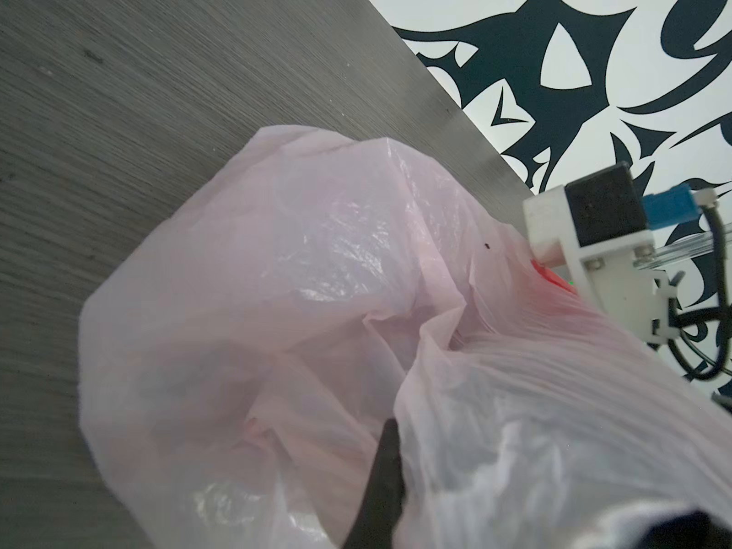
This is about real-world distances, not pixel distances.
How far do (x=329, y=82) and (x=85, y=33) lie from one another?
173 millimetres

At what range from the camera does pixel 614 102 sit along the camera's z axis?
47.8 cm

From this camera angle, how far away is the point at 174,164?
18.4 cm

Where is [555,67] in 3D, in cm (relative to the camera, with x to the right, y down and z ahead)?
(30.8, -31.5, 45.4)

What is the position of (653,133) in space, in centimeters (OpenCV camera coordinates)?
(53.9, -24.7, 50.6)

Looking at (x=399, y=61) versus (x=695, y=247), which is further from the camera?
(x=695, y=247)

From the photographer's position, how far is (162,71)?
0.649ft

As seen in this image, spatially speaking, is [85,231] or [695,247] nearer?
[85,231]

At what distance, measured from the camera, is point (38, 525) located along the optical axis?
0.391ft

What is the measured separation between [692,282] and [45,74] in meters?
1.08

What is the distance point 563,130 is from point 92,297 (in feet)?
2.21

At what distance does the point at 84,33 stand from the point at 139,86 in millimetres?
31

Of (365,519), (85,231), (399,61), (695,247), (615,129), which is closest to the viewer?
(365,519)

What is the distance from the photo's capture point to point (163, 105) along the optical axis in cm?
19.1

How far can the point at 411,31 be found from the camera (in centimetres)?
45.1

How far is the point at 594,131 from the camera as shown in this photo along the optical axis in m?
0.52

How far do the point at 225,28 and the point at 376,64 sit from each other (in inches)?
7.24

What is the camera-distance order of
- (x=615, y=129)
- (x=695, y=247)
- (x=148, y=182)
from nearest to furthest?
(x=148, y=182)
(x=615, y=129)
(x=695, y=247)

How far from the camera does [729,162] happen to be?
1.695 feet

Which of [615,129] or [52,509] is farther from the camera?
[615,129]

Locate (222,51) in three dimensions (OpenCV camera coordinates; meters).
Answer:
(-0.102, -0.151, 0.230)

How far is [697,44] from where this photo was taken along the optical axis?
1.286 feet

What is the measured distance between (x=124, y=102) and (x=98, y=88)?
11 millimetres
